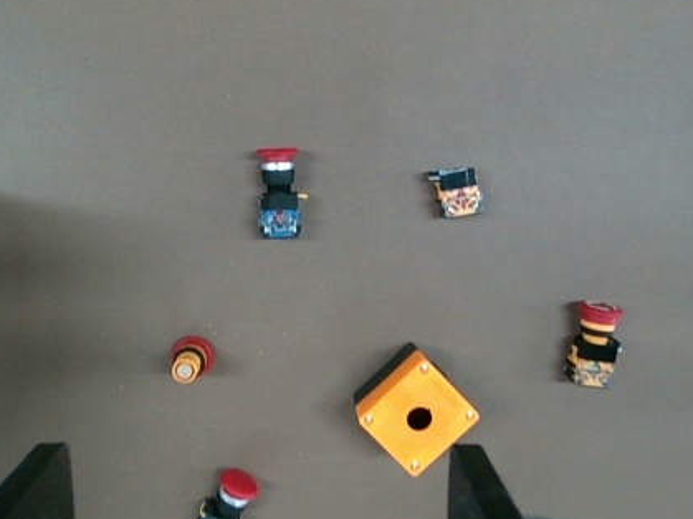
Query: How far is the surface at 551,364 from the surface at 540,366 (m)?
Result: 0.011 m.
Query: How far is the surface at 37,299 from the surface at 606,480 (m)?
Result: 0.567 m.
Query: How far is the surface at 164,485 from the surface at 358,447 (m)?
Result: 0.188 m.
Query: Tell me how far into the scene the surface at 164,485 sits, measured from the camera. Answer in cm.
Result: 60.4 cm.
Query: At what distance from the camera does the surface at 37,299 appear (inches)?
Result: 22.5 in.
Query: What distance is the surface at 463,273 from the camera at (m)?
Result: 0.599 m.
